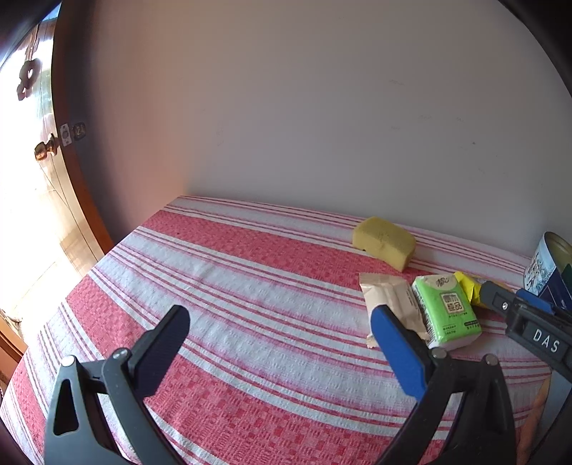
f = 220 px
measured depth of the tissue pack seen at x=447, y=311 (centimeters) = 12
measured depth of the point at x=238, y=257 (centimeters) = 23
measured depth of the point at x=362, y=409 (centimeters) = 10
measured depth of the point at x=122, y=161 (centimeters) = 41
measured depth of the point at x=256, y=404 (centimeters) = 11
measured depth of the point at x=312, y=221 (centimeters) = 28
